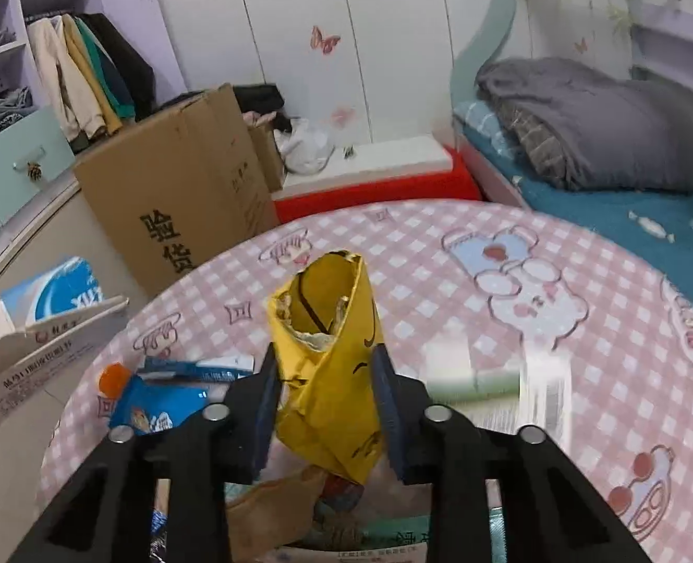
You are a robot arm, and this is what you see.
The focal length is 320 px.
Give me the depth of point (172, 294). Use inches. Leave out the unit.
11.1
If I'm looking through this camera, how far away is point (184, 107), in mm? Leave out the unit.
572
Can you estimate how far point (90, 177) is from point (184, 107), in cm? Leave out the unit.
36.4
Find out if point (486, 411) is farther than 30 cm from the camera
Nope.
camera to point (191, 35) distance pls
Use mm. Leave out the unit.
926
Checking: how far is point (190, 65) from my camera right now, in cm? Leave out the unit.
102.1
